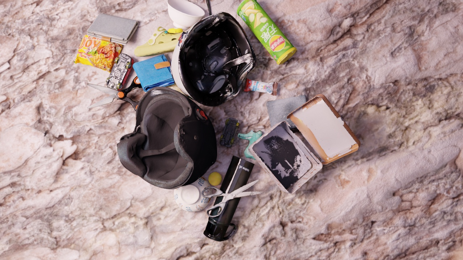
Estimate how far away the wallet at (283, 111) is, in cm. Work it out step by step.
Endpoints: (266, 102), (306, 102)
Physical size ≈ 11.9 cm
Size in the image = 306 − 266 = 40 px
Focal length ≈ 330 px
Distance from the camera = focal length × physical size / size in the image = 330 × 11.9 / 40 = 98.2 cm
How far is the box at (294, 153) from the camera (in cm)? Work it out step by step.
Endpoints: (267, 172), (341, 117)
Physical size ≈ 25.6 cm
Size in the image = √((341 − 267)² + (172 − 117)²) = 92 px
Distance from the camera = focal length × physical size / size in the image = 330 × 25.6 / 92 = 91.8 cm
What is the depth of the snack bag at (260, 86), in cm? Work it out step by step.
Endpoints: (244, 84), (277, 89)
Physical size ≈ 10.0 cm
Size in the image = √((277 − 244)² + (89 − 84)²) = 33 px
Distance from the camera = focal length × physical size / size in the image = 330 × 10.0 / 33 = 100.0 cm
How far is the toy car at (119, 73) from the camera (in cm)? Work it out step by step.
Endpoints: (128, 55), (112, 88)
Physical size ≈ 11.6 cm
Size in the image = √((128 − 112)² + (88 − 55)²) = 37 px
Distance from the camera = focal length × physical size / size in the image = 330 × 11.6 / 37 = 103.5 cm
